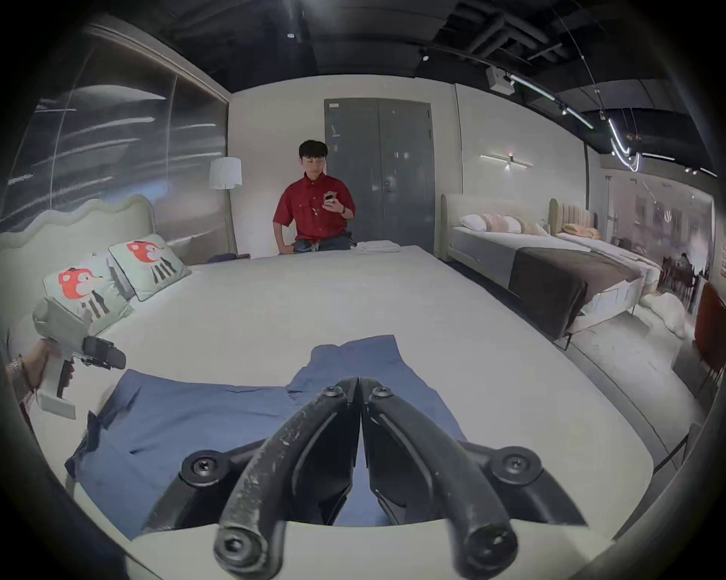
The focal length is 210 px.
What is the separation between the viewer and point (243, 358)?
0.379 m

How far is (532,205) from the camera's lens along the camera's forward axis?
105.90 inches

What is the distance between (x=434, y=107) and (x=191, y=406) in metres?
3.598

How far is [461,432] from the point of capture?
22.5cm

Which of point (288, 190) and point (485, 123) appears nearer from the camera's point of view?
point (288, 190)

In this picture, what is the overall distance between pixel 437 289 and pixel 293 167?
259.6 centimetres

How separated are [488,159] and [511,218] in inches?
38.36

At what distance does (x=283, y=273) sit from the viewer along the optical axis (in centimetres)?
89.7

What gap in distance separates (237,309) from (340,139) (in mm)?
2649

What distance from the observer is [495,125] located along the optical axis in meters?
2.226

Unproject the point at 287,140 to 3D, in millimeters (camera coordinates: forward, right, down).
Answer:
(2250, -979, -1951)

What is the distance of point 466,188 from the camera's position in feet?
8.613

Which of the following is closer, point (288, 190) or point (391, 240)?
point (288, 190)

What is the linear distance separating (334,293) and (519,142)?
3.938 m

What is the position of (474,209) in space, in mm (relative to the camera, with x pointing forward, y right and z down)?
(2520, 1511, -1094)

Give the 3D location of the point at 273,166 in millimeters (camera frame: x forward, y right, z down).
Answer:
(2350, -1162, -1613)

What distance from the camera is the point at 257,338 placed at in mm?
444

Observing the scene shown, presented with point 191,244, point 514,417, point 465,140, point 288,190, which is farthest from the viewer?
point 465,140

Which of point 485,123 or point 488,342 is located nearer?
point 488,342

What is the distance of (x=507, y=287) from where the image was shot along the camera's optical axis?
154.1 cm

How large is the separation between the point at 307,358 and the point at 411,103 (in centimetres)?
330.5

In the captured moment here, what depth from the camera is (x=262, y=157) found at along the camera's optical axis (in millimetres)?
2283

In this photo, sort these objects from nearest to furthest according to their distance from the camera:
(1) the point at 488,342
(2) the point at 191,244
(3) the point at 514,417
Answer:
1. (3) the point at 514,417
2. (1) the point at 488,342
3. (2) the point at 191,244
